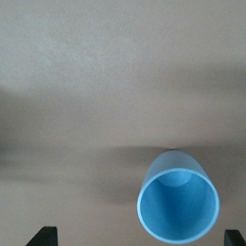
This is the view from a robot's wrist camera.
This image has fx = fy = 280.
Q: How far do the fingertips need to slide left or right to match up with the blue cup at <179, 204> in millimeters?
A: right: 34
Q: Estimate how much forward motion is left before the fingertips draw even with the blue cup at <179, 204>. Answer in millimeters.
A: 169
